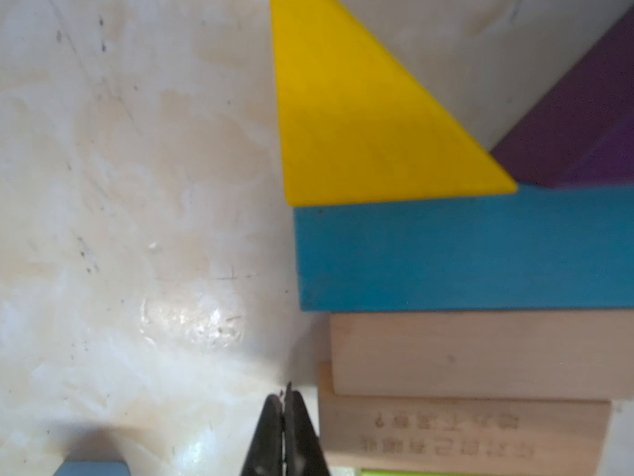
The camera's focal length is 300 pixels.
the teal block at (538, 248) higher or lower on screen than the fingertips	higher
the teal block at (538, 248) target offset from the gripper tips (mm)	right by 57 / up by 55 / back by 1
